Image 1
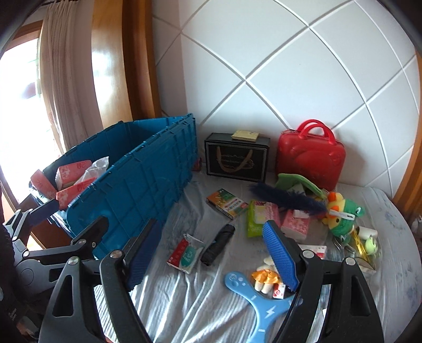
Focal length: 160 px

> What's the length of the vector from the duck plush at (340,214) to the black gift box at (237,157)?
45.5 cm.
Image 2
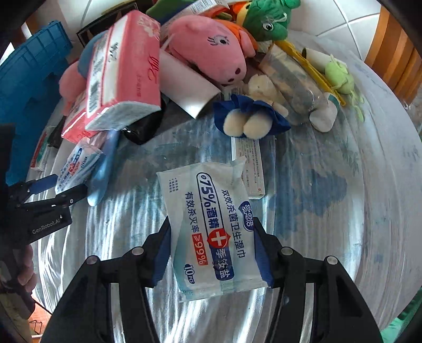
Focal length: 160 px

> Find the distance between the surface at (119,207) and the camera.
16.0 cm.
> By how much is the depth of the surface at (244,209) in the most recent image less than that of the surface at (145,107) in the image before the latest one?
60.9 cm.
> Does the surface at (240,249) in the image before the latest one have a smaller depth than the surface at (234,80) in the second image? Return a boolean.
False
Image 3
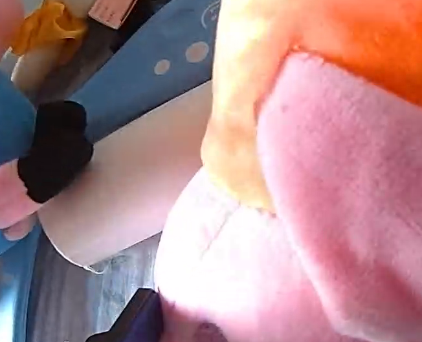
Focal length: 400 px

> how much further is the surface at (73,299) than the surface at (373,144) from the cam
12.5 cm.
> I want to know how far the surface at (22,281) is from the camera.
18.7 cm.
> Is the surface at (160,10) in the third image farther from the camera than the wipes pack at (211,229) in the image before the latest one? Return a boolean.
True
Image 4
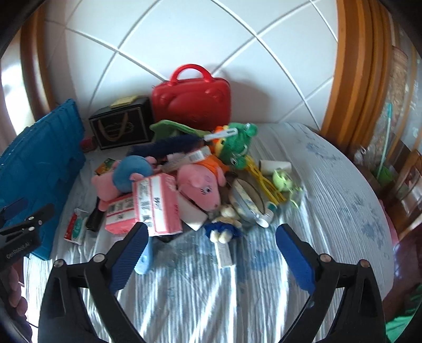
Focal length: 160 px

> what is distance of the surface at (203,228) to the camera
37.1 cm.
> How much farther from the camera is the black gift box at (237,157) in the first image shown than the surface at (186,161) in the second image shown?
49.6 cm.
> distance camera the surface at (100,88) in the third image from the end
10.2 cm.
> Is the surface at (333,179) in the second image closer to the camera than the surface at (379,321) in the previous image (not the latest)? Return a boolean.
False
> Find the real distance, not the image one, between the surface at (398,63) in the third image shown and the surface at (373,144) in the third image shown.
1.4 cm.
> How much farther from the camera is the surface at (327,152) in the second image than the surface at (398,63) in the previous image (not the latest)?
10.2 cm.
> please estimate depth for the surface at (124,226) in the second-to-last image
14.8 cm.
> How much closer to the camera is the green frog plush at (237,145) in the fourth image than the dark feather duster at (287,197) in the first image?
9.7 cm.
